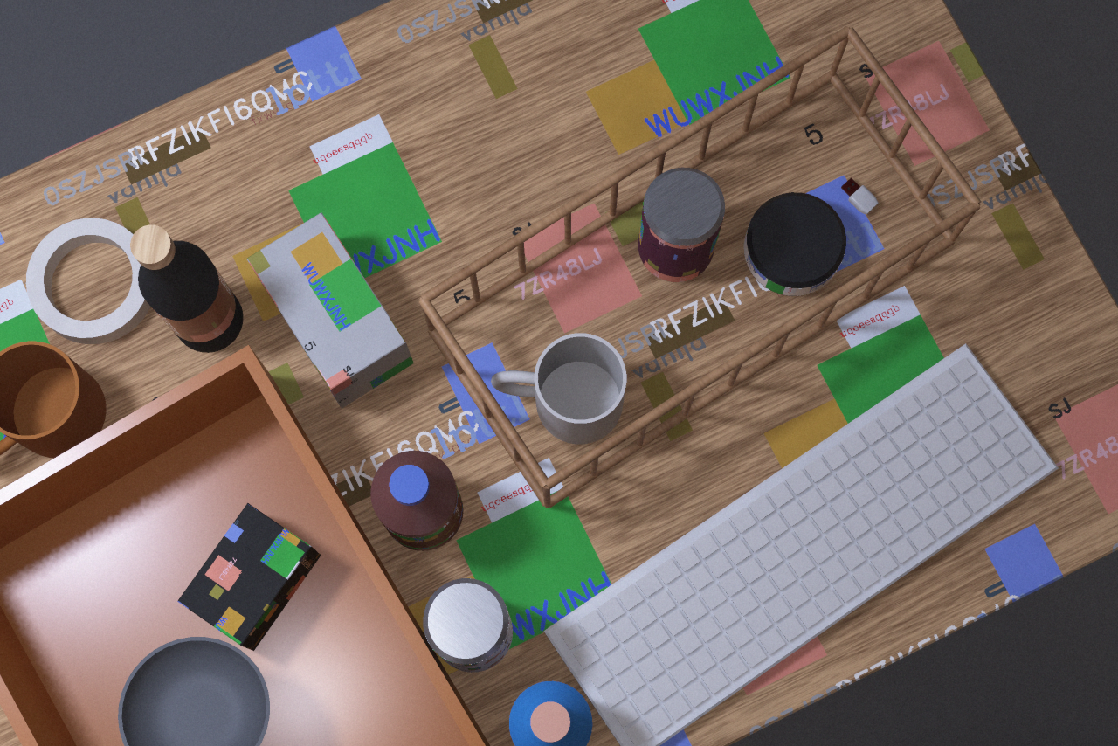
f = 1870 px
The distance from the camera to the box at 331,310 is 153 cm.
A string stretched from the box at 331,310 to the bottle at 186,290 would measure 13 cm.
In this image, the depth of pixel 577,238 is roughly 162 cm.
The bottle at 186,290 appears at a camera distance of 145 cm.
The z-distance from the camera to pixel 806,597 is 154 cm.
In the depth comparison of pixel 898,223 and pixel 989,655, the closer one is pixel 898,223.
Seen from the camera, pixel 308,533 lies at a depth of 157 cm.
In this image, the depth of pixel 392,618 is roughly 155 cm.
